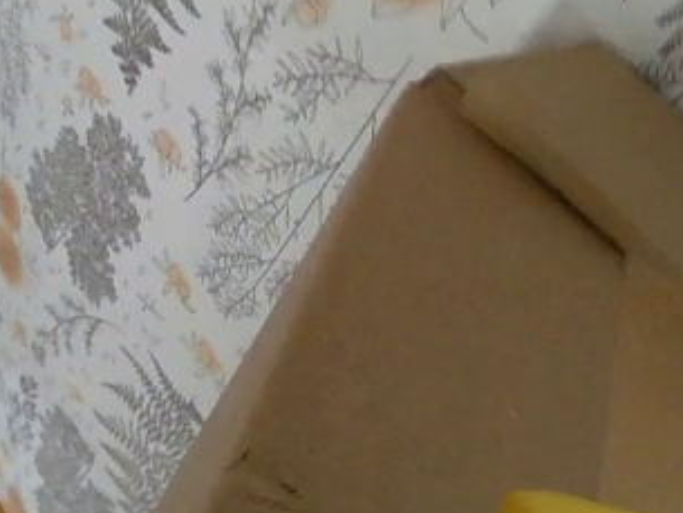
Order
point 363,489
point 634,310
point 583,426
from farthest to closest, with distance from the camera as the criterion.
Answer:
point 634,310 → point 583,426 → point 363,489

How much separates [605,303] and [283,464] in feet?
0.25

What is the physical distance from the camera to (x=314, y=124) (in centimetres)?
28.8

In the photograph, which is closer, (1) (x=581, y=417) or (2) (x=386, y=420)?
(2) (x=386, y=420)

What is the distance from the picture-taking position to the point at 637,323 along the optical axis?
0.17 meters

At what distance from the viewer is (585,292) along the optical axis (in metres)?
0.16

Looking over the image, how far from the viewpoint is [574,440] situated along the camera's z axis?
0.468 feet

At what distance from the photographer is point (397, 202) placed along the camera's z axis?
0.493 feet

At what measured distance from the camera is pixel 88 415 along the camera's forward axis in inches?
19.74

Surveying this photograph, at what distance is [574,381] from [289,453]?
0.185 feet

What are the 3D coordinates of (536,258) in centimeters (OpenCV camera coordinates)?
(3.4, 0.0, 16.0)

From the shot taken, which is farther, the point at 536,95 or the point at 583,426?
the point at 536,95

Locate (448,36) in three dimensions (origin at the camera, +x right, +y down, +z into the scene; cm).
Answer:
(2.9, -6.0, 23.9)

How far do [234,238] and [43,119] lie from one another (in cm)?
14.8

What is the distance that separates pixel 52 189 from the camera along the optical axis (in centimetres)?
44.1

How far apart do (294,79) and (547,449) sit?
0.18 meters

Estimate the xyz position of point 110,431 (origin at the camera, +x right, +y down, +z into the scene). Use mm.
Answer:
(-129, 98, 484)

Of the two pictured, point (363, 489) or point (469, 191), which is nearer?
point (363, 489)

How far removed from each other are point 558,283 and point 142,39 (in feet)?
0.77

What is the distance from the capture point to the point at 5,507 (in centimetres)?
68.3

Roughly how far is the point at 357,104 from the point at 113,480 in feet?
1.07

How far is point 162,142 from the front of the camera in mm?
354

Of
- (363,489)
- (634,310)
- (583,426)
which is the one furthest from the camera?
(634,310)
